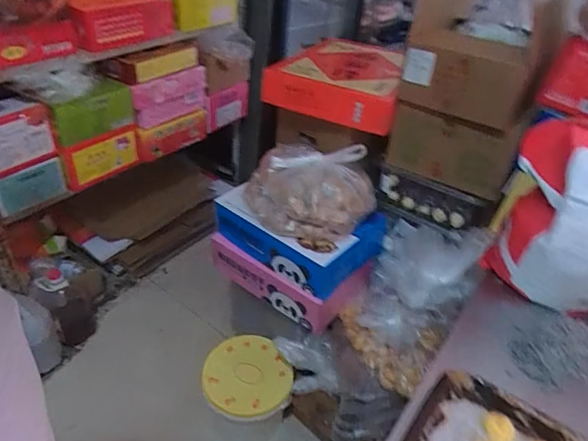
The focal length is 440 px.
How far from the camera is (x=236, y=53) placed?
1.573m

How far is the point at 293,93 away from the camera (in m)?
1.101

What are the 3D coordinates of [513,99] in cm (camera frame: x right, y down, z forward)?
(48.9, -26.9, 97.6)

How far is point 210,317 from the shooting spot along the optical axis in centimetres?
175.0

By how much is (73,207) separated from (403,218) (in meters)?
1.300

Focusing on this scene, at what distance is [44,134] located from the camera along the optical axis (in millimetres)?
1277

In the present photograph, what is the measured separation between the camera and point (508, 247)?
849 mm

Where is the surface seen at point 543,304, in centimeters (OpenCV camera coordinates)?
(46.5, 15.6, 81.8)

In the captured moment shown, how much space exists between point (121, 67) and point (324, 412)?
1189mm

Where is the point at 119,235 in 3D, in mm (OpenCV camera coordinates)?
(-719, 63, 1804)

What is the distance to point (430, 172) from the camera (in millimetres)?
1089

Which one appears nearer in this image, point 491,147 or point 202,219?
point 491,147

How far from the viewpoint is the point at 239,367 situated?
4.261 feet

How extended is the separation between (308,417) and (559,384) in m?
0.776

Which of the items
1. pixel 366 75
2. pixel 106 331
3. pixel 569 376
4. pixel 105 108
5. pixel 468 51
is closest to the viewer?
pixel 569 376

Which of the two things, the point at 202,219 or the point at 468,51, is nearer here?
the point at 468,51

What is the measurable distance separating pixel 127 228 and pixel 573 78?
1.611 metres

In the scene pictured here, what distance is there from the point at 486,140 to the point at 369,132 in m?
0.266

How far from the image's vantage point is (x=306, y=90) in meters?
1.078

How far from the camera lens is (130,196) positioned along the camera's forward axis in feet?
6.142

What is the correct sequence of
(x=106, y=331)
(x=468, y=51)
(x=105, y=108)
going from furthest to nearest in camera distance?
(x=106, y=331), (x=105, y=108), (x=468, y=51)

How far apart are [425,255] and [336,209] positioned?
0.236 m

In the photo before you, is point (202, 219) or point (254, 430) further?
point (202, 219)
